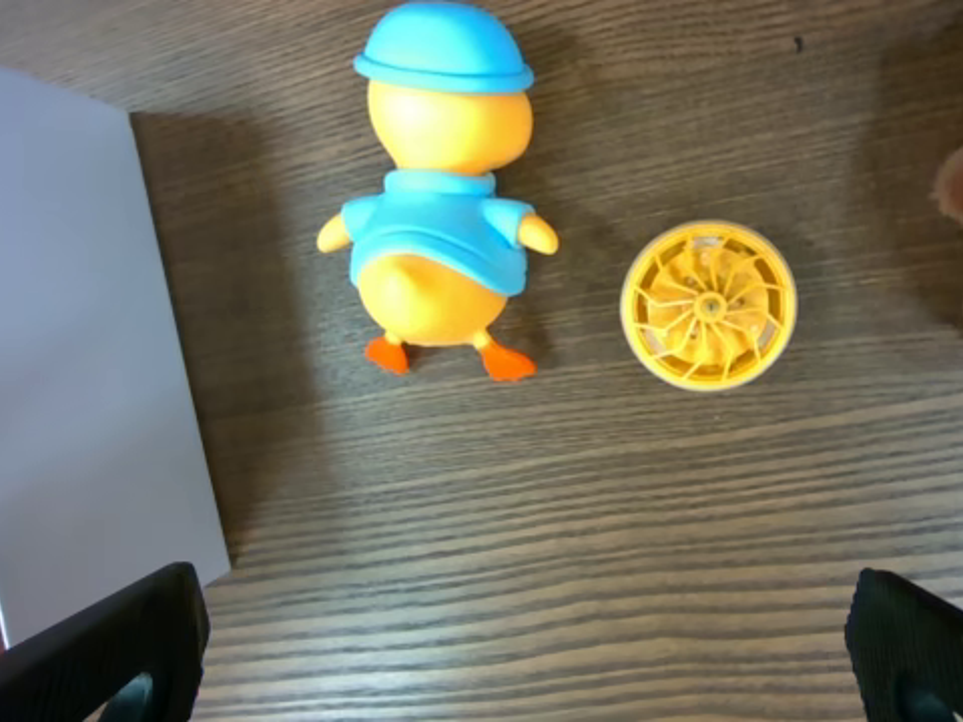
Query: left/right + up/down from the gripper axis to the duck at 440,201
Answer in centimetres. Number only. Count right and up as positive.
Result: [-2.9, 3.2]
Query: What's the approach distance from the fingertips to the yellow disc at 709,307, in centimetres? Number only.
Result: 11.2
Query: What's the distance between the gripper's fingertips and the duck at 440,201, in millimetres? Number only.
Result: 136
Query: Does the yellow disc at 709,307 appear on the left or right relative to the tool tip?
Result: right
